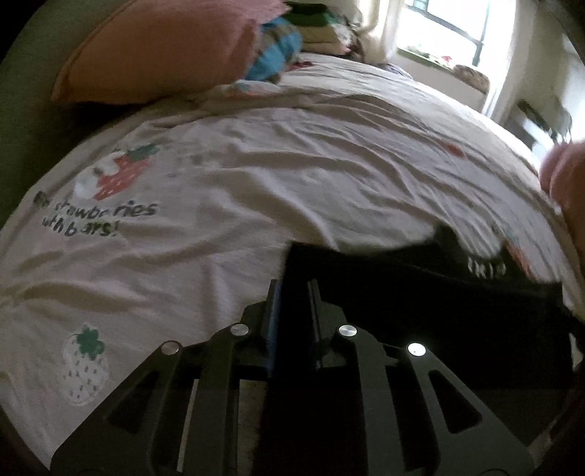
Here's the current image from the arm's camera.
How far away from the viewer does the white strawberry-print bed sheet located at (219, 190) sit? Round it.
9 in
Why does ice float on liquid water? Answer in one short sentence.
Ice is less dense than liquid water.
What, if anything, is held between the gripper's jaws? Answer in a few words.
Nothing clearly held
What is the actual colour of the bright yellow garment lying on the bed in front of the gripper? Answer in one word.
Black
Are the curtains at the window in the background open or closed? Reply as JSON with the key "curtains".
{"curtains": "open"}
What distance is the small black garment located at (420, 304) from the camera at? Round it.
6 in
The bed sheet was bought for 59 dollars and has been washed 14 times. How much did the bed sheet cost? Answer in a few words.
59 dollars
